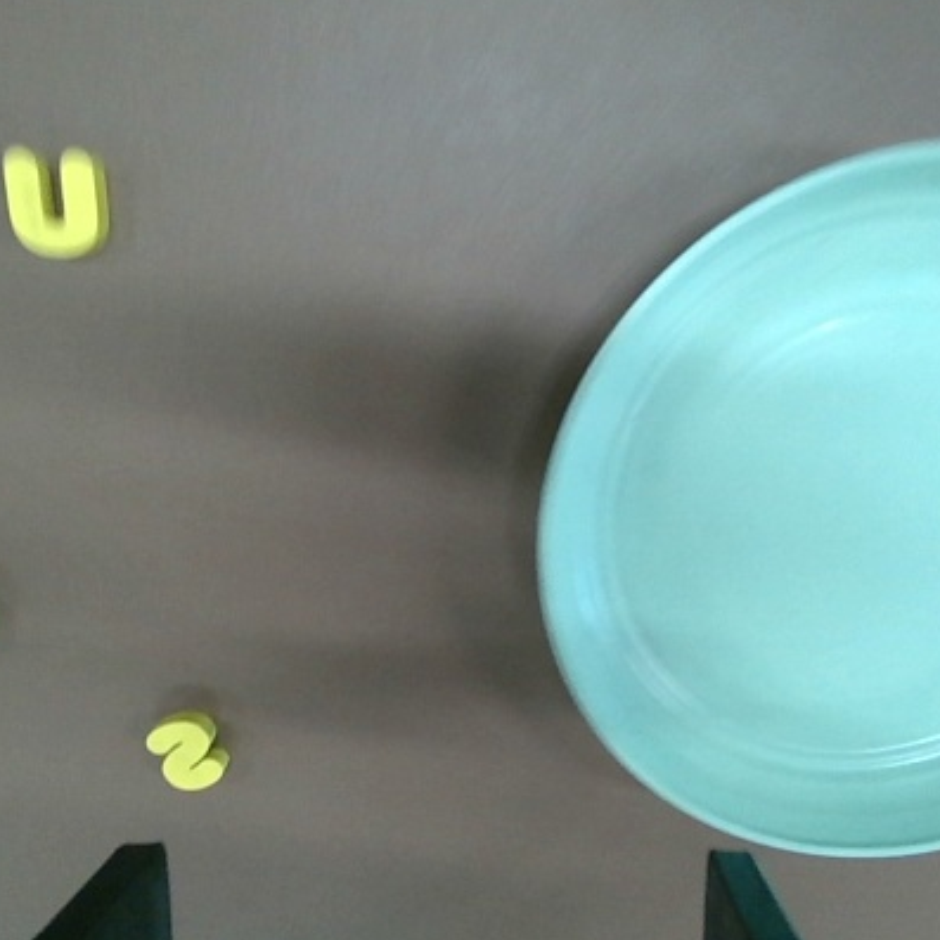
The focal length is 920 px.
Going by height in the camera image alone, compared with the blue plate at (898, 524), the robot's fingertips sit lower.
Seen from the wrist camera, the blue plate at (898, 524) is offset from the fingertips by 4.9 inches right.
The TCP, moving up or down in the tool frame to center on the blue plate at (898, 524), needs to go 2.0 inches up.
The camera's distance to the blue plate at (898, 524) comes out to 10.4 inches.
